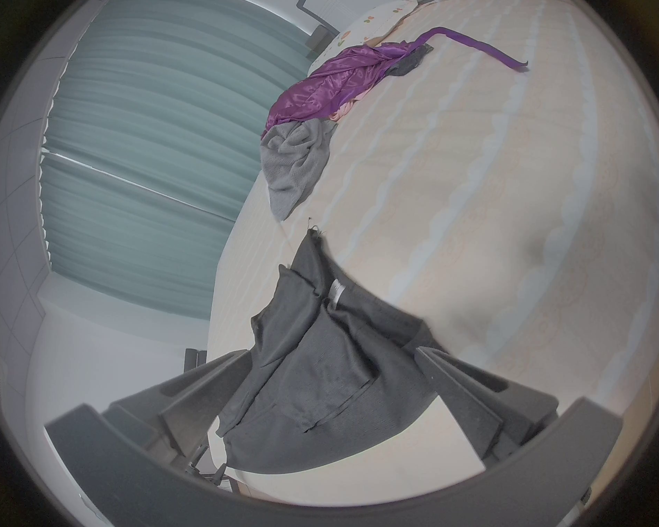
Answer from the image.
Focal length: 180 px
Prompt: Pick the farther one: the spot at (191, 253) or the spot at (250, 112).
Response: spot at (191, 253)

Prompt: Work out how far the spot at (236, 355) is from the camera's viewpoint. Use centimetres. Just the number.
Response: 7.8

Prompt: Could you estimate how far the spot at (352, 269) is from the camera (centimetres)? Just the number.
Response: 18.4

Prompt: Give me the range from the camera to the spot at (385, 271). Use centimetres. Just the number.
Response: 15.3

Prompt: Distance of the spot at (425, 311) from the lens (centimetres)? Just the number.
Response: 11.5

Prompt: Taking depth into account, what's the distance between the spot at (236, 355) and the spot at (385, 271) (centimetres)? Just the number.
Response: 12.7

